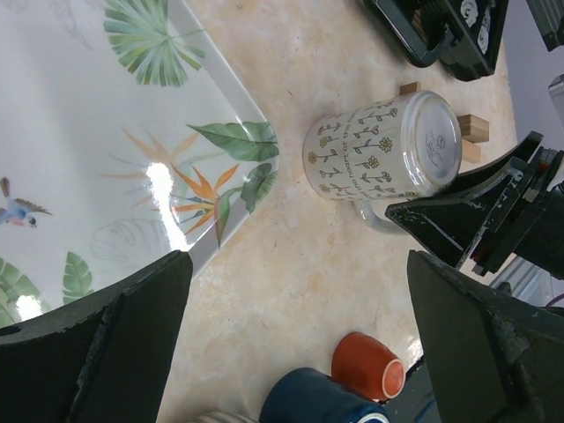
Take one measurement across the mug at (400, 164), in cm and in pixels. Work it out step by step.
Real size ≈ 13.6 cm
Edge pixels: (314, 188), (461, 148)
Apparent size = √((461 - 314)² + (188 - 148)²) = 152 px
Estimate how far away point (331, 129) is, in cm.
34.5
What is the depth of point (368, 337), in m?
0.411
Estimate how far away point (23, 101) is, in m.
0.222
